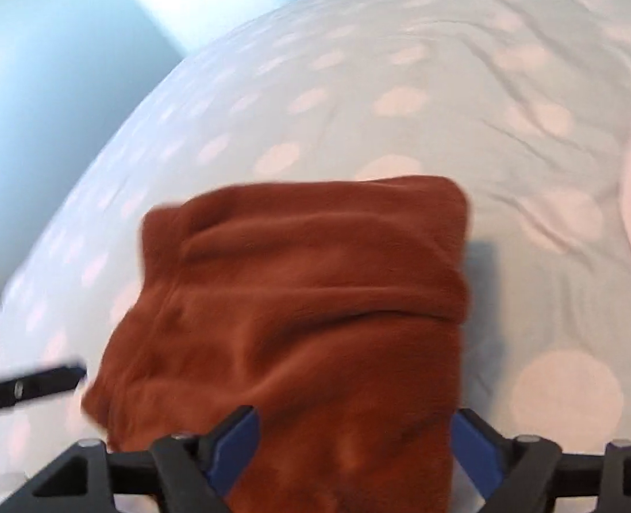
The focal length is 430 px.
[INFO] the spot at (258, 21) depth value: 132.3 centimeters.
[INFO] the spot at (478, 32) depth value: 57.1 centimeters.
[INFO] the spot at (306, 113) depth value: 62.3 centimeters.
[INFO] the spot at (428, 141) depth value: 44.1 centimeters.
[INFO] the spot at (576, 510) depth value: 15.1 centimeters.
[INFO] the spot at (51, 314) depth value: 67.4 centimeters.
